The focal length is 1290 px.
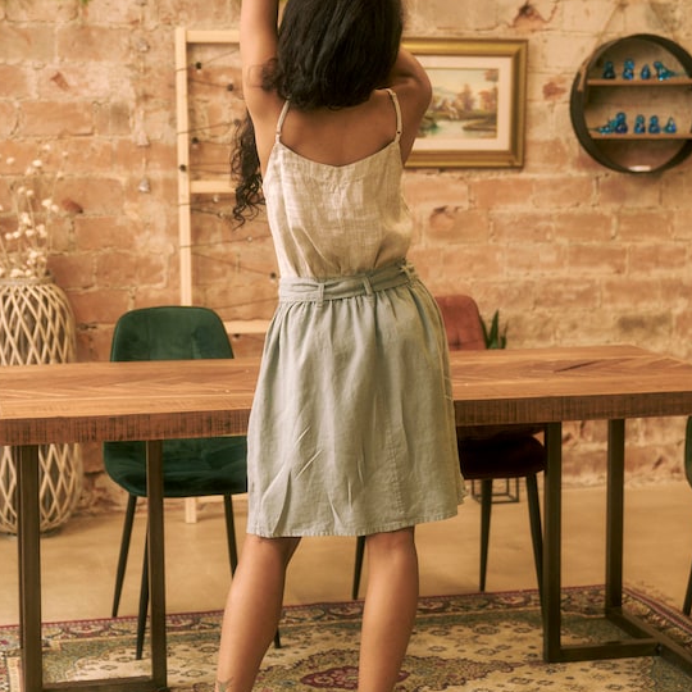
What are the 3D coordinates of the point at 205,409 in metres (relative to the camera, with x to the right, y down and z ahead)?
(-0.30, 0.13, 2.73)

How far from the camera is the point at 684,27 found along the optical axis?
17.4ft

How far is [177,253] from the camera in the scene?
16.2 ft

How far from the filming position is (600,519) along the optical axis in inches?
192

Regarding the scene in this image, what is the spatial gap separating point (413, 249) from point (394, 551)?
109 inches

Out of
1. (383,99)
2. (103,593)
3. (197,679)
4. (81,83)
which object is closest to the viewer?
(383,99)

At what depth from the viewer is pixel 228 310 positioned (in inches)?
198

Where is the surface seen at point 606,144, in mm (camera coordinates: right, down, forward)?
(1075, -832, 5280)

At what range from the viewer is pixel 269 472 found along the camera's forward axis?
2.53 m

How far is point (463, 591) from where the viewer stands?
158 inches

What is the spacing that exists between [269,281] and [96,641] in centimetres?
189

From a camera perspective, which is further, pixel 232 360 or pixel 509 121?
pixel 509 121

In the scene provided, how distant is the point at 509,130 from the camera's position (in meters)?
5.16

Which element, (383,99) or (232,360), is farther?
(232,360)

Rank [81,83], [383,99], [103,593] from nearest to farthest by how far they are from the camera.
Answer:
[383,99] < [103,593] < [81,83]

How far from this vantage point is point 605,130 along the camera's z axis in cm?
520

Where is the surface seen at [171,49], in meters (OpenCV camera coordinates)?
(-0.66, -1.13, 4.83)

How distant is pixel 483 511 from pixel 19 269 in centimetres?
187

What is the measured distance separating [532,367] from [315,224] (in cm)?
109

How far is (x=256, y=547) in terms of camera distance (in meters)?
2.54

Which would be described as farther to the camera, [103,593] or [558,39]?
[558,39]

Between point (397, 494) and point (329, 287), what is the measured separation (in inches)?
16.6

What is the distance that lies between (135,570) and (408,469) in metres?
1.96
